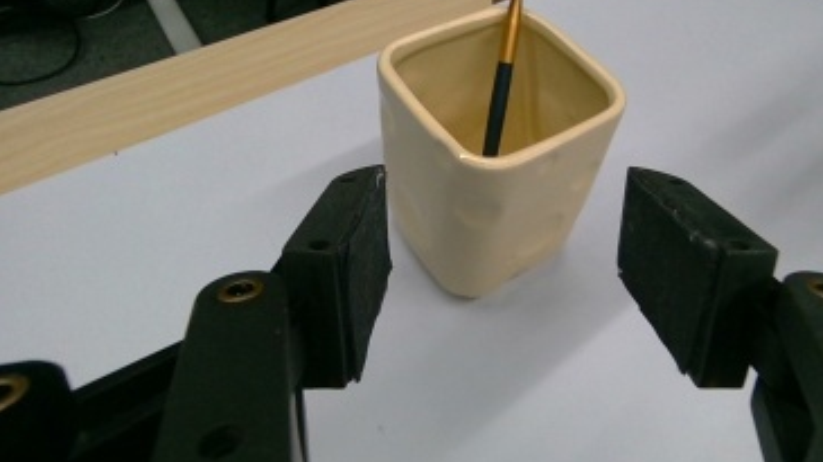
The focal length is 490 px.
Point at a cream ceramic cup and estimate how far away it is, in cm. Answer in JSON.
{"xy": [485, 210], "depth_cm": 18.2}
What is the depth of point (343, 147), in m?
0.308
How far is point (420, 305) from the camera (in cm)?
24.8
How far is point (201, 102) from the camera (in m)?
0.348
